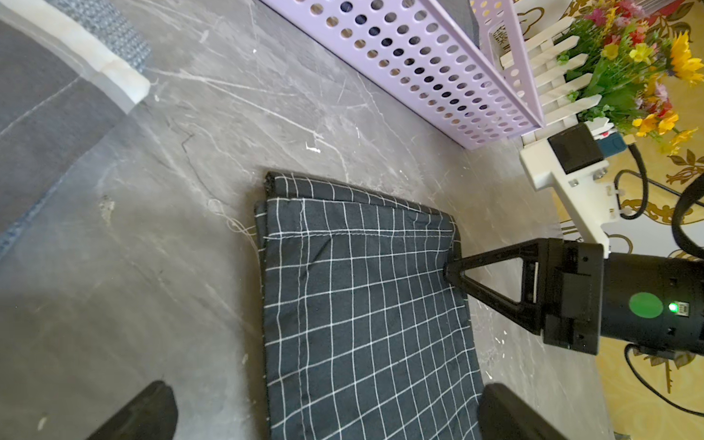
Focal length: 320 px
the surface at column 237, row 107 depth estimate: 18.4 centimeters
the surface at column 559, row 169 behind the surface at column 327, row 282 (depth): 6.5 centimeters
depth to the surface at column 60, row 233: 11.0 centimeters
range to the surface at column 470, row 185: 40.3 centimeters
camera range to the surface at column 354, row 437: 18.0 centimeters
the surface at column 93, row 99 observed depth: 11.5 centimeters
